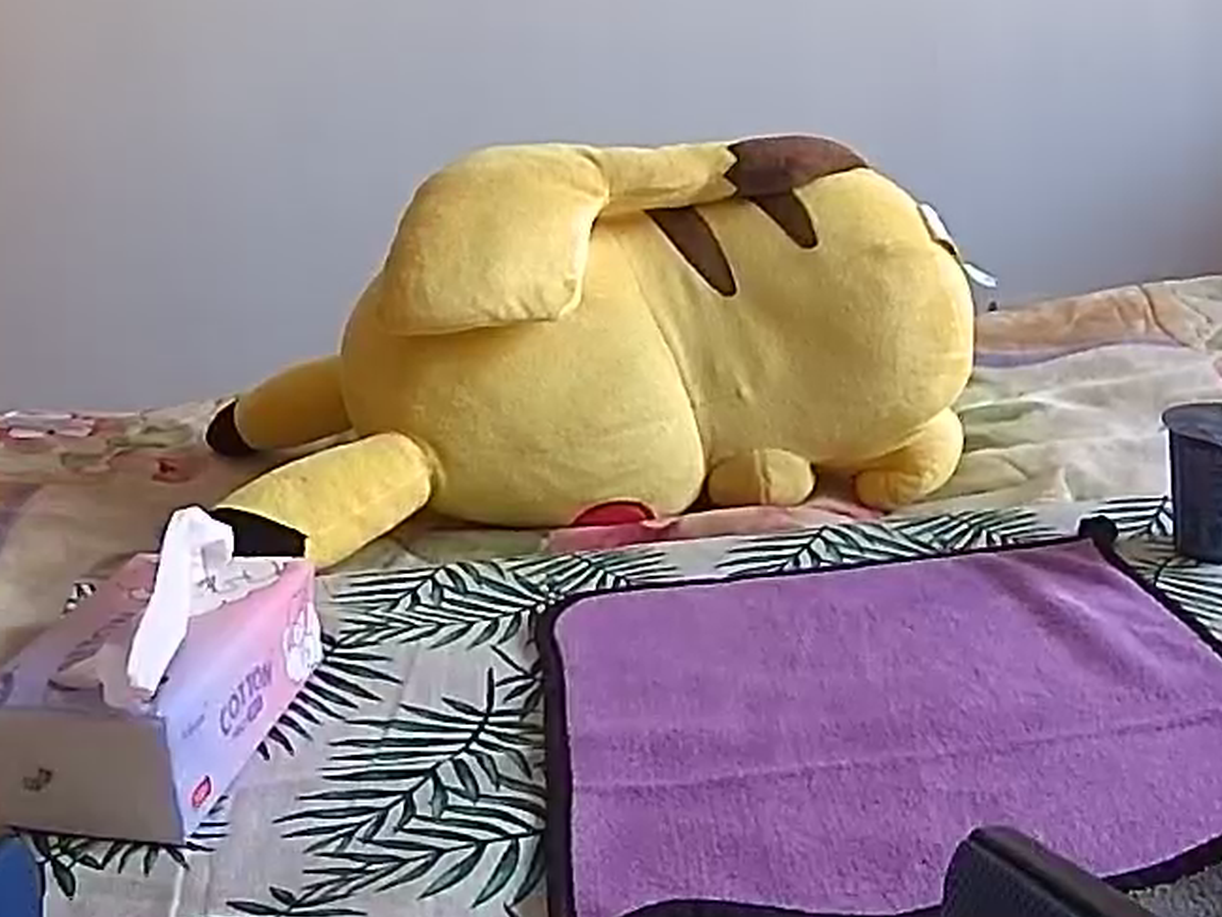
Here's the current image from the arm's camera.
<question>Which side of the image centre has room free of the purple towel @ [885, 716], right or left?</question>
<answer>Left</answer>
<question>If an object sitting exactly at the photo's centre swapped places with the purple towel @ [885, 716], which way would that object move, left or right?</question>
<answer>Right</answer>
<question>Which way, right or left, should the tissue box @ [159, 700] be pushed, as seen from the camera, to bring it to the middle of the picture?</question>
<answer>Right</answer>
